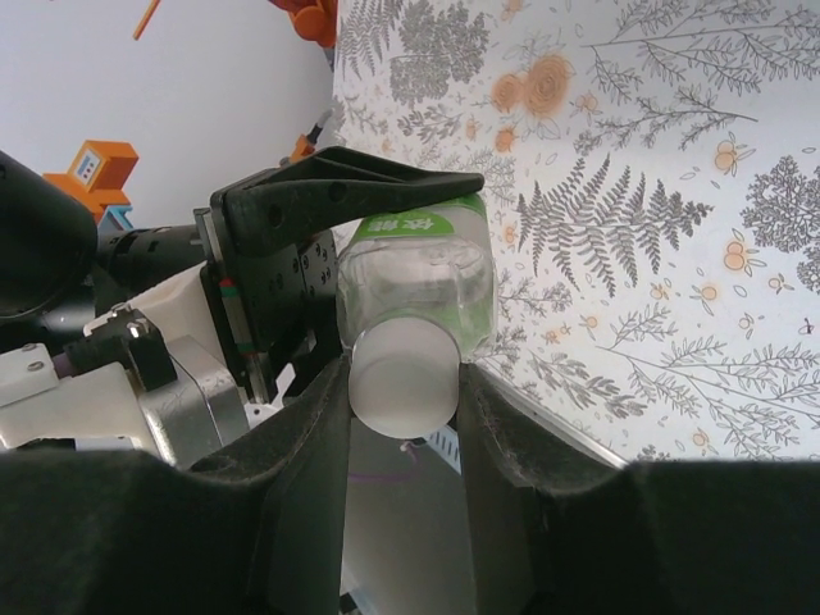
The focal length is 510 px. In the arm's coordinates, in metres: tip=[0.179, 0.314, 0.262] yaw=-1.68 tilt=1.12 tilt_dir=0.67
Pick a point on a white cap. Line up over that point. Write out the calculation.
White cap: at (405, 359)
Going straight down, the gripper lands at: (768, 298)
Offset right in the picture ~ 0.010 m, after correcting for the viewing angle (in raw pixels, the point is left of the landing spot)
Offset up in the picture ~ 0.007 m, after correcting for the viewing angle (in raw pixels, the point is below the landing spot)
Picture right, in the arm's axes = (cos(yaw), sin(yaw)) = (cos(-1.68), sin(-1.68)) = (-0.109, -0.994)
Picture up, in the arm's axes = (-sin(yaw), cos(yaw)) = (0.994, -0.109)
Move = offset right * picture right + offset up * picture up = 0.010 * (-0.109, -0.994) + 0.007 * (0.994, -0.109) = (0.006, -0.011) m
Target = tip + move = (0.179, 0.314) + (0.006, -0.011) = (0.185, 0.303) m
Length of the move = sqrt(0.006**2 + (-0.011)**2) = 0.013 m
Lined up before the move (within 0.02 m)? 0.013 < 0.02, so yes
